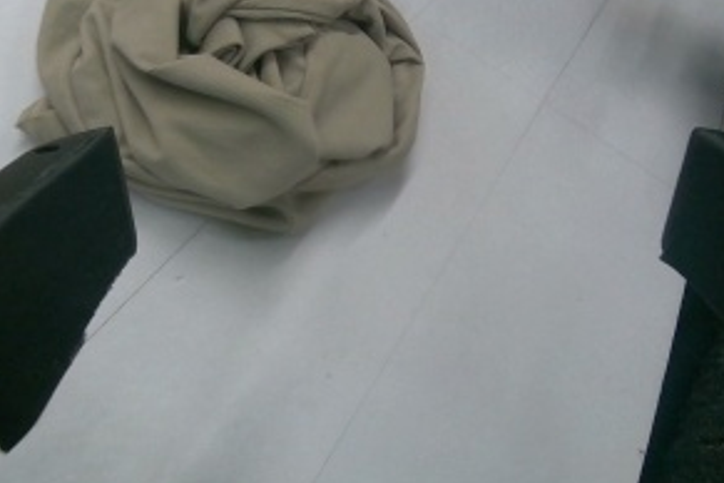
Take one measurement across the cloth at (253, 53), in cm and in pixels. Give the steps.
True size ≈ 16.6 cm
Endpoints: (46, 7), (420, 91)
Apparent size = sqrt((420 - 46)^2 + (91 - 7)^2) = 383 px
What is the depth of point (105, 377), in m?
0.182
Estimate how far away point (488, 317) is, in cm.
23.4
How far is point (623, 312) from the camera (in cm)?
25.5
